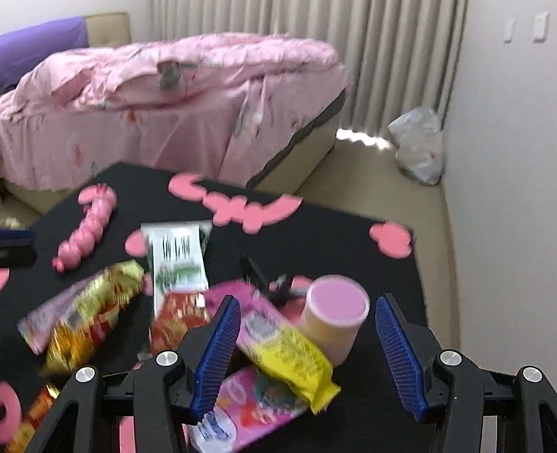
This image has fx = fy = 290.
Judging from the image, how far is the point at (257,429) from the point at (325,170) (centimeters)? Roughly is fine.
153
Which is closer: the point at (325,170), the point at (517,301)?
point at (517,301)
please estimate depth for the point at (257,429)
I need it in centimeters. Roughly is fine.
16
How far would I have to move to get from the point at (498,367) to the point at (503,387) in a straight line (centimeters)? Roughly is fine.
66
Estimate the distance between the camera and the point at (498,367). I need it in centimeters. Roughly is fine.
47
